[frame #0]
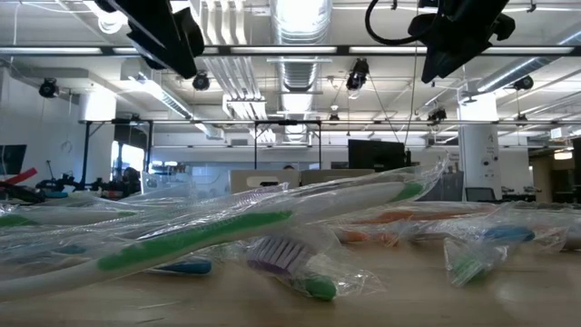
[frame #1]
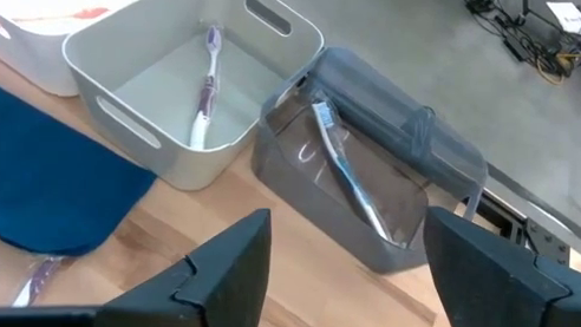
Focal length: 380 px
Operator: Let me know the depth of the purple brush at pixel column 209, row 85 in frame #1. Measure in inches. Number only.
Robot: 15.4
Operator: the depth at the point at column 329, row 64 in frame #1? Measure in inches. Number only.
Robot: 14.6
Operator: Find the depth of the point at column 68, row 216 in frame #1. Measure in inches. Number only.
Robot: 11.7
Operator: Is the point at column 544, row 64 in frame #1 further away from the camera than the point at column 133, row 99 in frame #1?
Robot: Yes.
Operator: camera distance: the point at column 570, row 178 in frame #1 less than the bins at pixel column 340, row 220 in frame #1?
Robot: No.
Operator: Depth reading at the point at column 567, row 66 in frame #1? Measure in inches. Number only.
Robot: 98.8
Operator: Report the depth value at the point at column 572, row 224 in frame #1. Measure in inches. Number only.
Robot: 70.5
